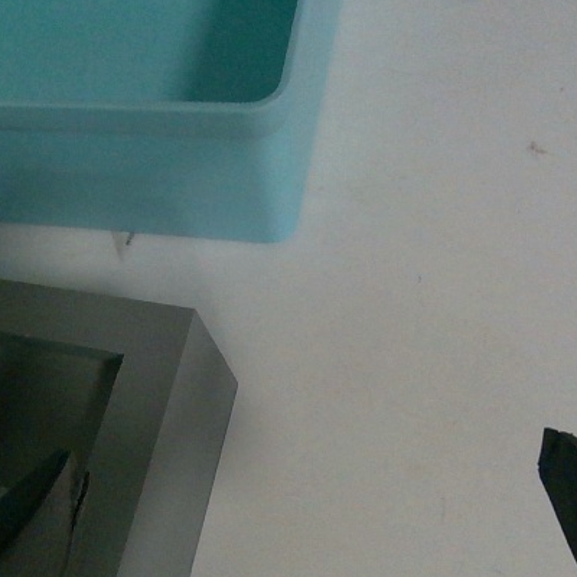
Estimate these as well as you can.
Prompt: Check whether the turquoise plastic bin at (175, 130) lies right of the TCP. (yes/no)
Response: no

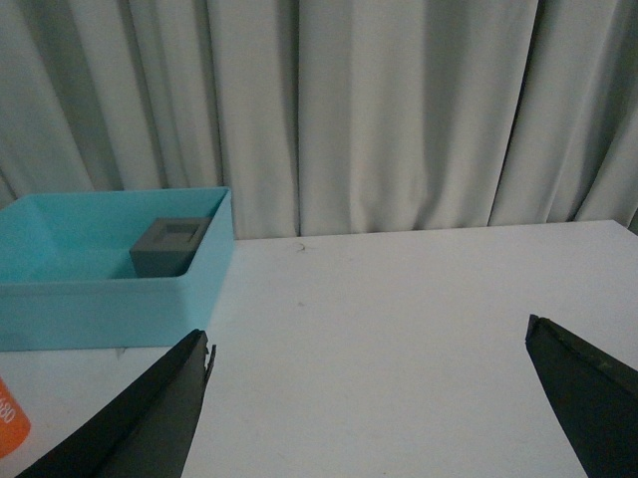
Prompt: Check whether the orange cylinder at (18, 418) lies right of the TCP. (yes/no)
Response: no

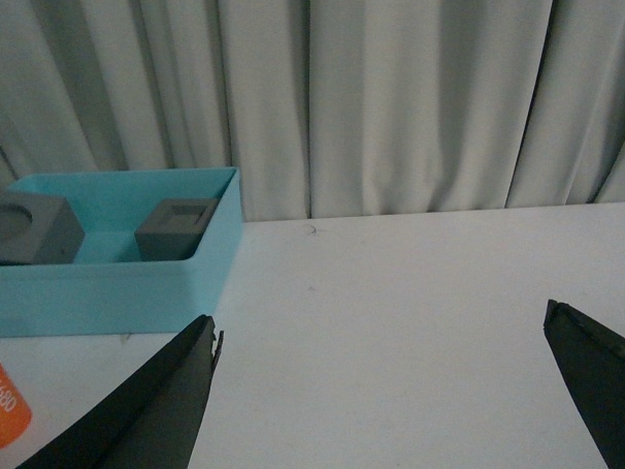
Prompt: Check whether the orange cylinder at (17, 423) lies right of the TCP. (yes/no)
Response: no

